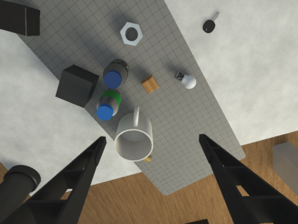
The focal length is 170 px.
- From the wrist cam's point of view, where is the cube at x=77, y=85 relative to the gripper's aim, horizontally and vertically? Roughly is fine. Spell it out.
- Left: fourteen centimetres, up: zero centimetres
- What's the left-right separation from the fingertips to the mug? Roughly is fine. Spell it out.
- Left: four centimetres
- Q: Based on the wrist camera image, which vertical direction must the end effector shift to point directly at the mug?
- Down
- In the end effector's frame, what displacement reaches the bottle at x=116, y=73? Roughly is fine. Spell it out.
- Left: six centimetres, up: three centimetres, forward: fifteen centimetres
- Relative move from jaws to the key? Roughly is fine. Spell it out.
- Right: twelve centimetres, up: eleven centimetres, forward: twenty-four centimetres
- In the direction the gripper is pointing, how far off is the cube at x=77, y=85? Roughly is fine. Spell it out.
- Eighteen centimetres
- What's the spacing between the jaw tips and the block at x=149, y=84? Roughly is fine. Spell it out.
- Twenty-one centimetres
